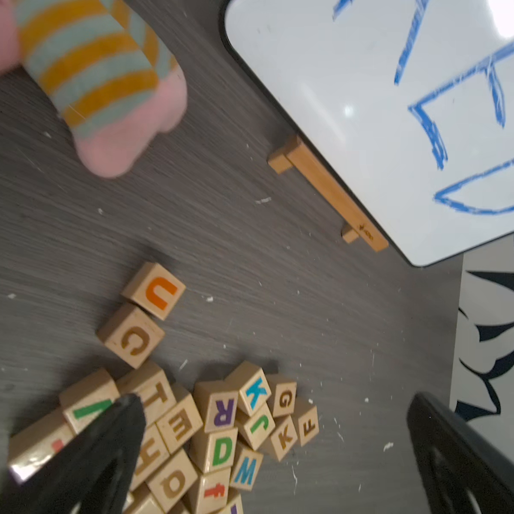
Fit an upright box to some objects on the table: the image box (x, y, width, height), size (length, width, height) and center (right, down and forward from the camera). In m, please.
wooden letter block: [97, 304, 68, 65], [0.032, 0.029, 0.029], [-0.095, 0.053, 0.219] m
wooden letter block: [122, 262, 64, 58], [0.032, 0.030, 0.029], [-0.083, 0.024, 0.230] m

